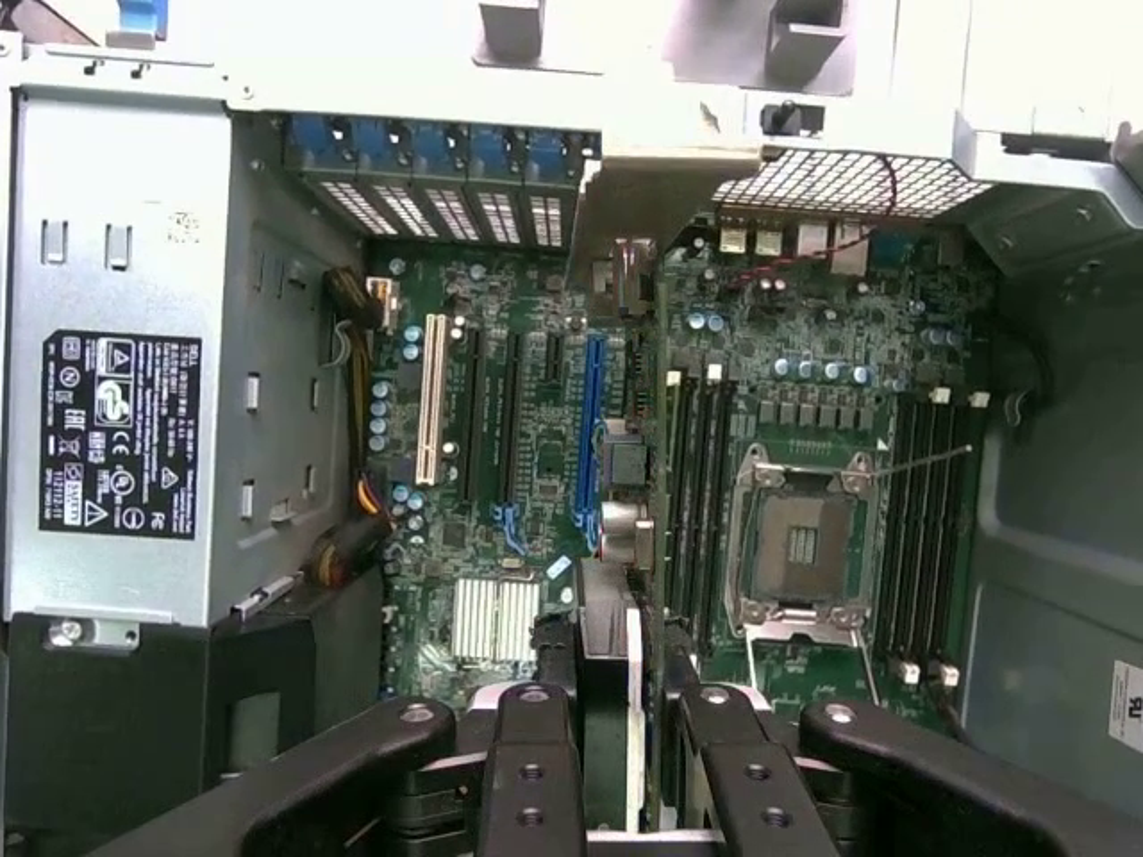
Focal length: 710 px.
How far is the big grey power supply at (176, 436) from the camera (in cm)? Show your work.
Actual size: about 16.1 cm
Edges: (171, 621), (187, 114)
Apparent size = sqrt((187 - 171)^2 + (621 - 114)^2) = 507 px
Distance from the camera = focal length * actual size / apparent size = 710 * 16.1 / 507 = 22.5 cm
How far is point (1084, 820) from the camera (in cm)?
7.9
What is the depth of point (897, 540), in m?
0.366
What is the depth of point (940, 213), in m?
0.315
